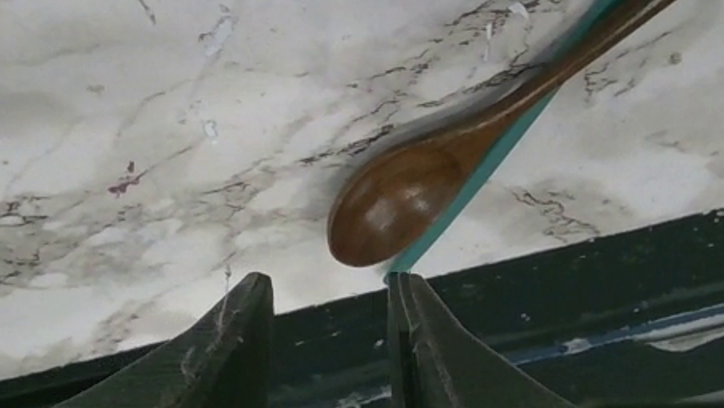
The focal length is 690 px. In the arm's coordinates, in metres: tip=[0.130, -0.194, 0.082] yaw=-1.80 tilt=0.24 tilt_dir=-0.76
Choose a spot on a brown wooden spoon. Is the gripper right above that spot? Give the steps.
Brown wooden spoon: pixel (405, 186)
Spot straight below the gripper: (311, 111)
Gap right in the picture: about 0.026 m
Gap up in the picture: about -0.020 m
Picture right, in the arm's axes = (cos(yaw), sin(yaw)) = (cos(-1.80), sin(-1.80)) = (-0.227, -0.974)
Picture up, in the arm's axes = (-sin(yaw), cos(yaw)) = (0.974, -0.227)
Move = gap right * picture right + gap up * picture up = 0.026 * (-0.227, -0.974) + (-0.020) * (0.974, -0.227) = (-0.025, -0.021) m
Target = tip + move = (0.130, -0.194) + (-0.025, -0.021) = (0.105, -0.215) m
Length of the move = sqrt((-0.025)^2 + (-0.021)^2) = 0.033 m
Lined up (within 0.02 m)? 0.033 >= 0.02, so no
